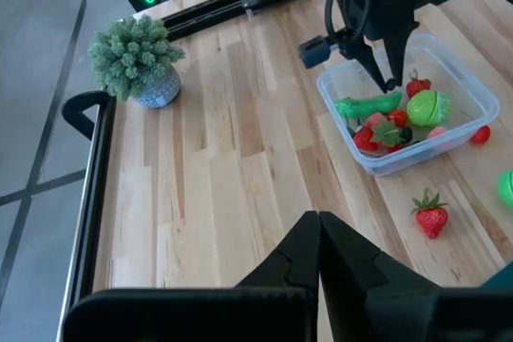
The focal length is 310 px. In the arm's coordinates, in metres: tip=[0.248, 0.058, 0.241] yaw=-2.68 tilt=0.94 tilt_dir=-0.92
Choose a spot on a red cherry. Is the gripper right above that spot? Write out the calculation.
Red cherry: at (477, 141)
Spot straight below the gripper: (367, 320)
Offset right in the picture ≈ 0.159 m
Offset up in the picture ≈ 0.196 m
Picture right, in the arm's axes = (cos(yaw), sin(yaw)) = (cos(-2.68), sin(-2.68)) = (-0.895, -0.445)
Picture up, in the arm's axes = (-sin(yaw), cos(yaw)) = (0.445, -0.895)
Move = offset right * picture right + offset up * picture up = 0.159 * (-0.895, -0.445) + 0.196 * (0.445, -0.895) = (-0.055, -0.246) m
Goal = tip + move = (0.248, 0.058) + (-0.055, -0.246) = (0.193, -0.188) m
Length of the move = sqrt((-0.055)^2 + (-0.246)^2) = 0.252 m
Lined up (within 0.02 m)? 0.252 >= 0.02, so no
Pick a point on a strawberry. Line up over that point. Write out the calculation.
Strawberry: at (430, 213)
Spot straight below the gripper: (367, 320)
Offset right in the picture ≈ 0.082 m
Offset up in the picture ≈ 0.101 m
Picture right, in the arm's axes = (cos(yaw), sin(yaw)) = (cos(-2.68), sin(-2.68)) = (-0.895, -0.445)
Picture up, in the arm's axes = (-sin(yaw), cos(yaw)) = (0.445, -0.895)
Move = offset right * picture right + offset up * picture up = 0.082 * (-0.895, -0.445) + 0.101 * (0.445, -0.895) = (-0.028, -0.127) m
Goal = tip + move = (0.248, 0.058) + (-0.028, -0.127) = (0.220, -0.069) m
Length of the move = sqrt((-0.028)^2 + (-0.127)^2) = 0.130 m
Lined up to begin with (within 0.02 m)? 0.130 >= 0.02, so no
